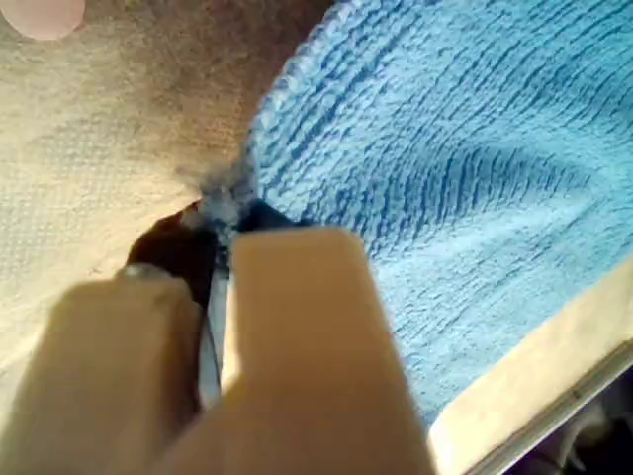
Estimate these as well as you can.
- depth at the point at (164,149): 0.107 m
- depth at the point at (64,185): 0.100 m
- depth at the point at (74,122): 0.093 m
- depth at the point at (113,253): 0.118 m
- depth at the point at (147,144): 0.104 m
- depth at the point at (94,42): 0.086 m
